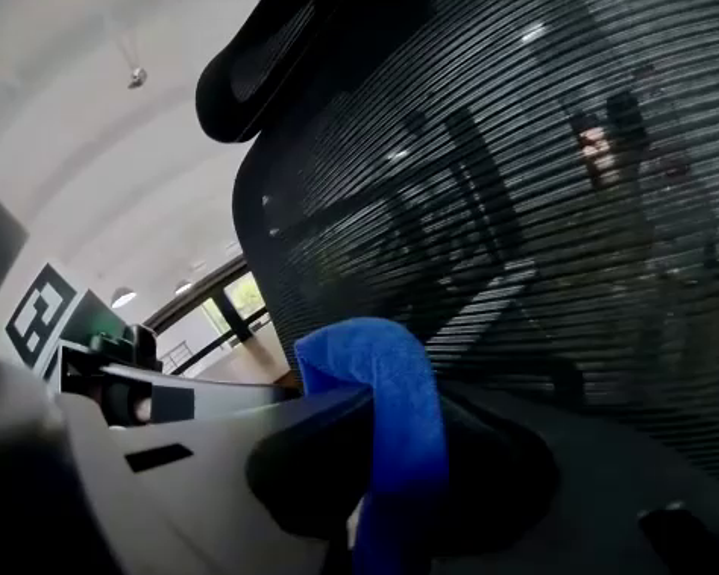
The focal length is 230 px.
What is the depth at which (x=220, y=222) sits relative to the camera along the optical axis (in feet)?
18.014

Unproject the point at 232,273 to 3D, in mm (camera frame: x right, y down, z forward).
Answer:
(-505, -48, 886)

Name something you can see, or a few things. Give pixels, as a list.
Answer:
- blue cloth (386, 416)

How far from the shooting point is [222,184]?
4417mm

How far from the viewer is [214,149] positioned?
351.3 cm

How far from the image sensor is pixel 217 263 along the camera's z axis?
21.605ft

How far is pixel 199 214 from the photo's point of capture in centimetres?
482.4

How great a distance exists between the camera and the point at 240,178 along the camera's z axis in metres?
0.263

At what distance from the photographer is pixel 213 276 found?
87.4cm

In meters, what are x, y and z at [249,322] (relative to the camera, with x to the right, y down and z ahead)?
(-0.455, 0.145, 0.934)

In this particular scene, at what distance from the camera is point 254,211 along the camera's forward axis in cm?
25.7

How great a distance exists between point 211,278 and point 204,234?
5.926m
